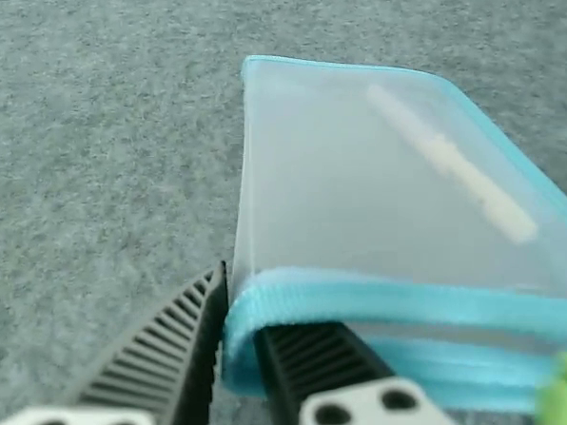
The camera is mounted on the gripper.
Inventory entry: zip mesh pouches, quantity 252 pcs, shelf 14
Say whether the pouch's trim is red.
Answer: No, it's light blue.
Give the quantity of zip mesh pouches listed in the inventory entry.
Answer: The entry lists 252 pcs of zip mesh pouches.
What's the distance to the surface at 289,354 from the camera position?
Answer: approximately 88 mm
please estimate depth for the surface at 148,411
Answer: approximately 75 mm
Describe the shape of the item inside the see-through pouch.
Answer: Long, thin and straight.
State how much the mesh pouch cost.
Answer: The photo can't tell me what the pouch cost.
